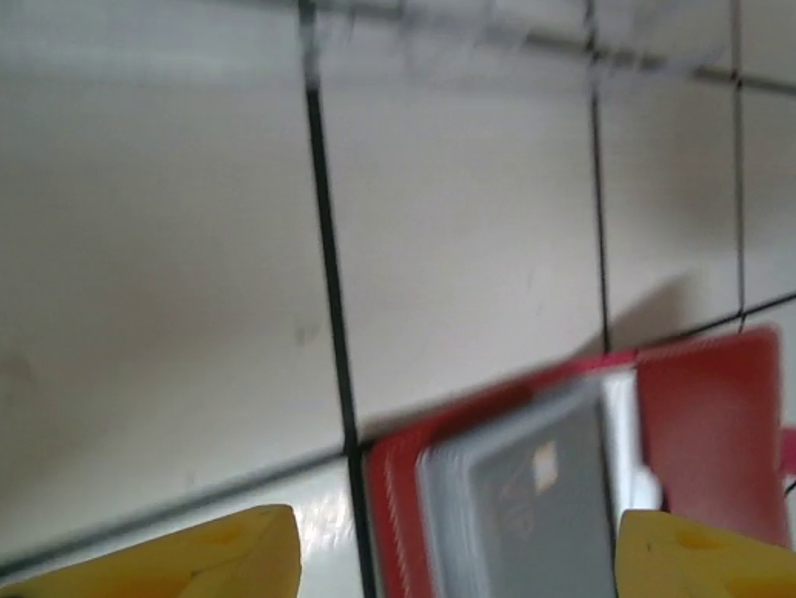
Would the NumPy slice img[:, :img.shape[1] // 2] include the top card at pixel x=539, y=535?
no
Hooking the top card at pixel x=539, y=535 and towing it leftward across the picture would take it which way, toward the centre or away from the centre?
toward the centre
